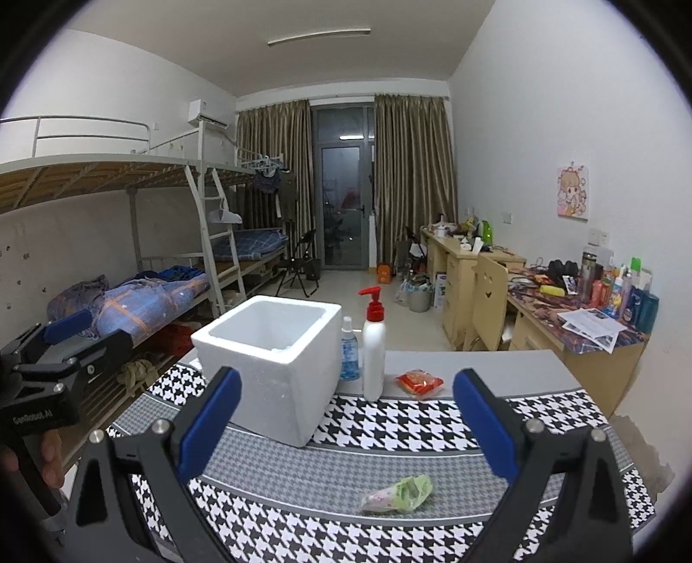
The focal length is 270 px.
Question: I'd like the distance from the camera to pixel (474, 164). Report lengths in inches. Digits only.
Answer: 101.8

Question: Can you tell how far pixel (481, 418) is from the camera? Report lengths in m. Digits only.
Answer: 0.083

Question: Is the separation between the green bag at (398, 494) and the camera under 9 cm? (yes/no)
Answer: No

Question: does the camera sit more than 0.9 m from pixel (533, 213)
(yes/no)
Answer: Yes

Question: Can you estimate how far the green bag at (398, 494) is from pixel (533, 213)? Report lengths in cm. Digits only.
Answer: 198.4

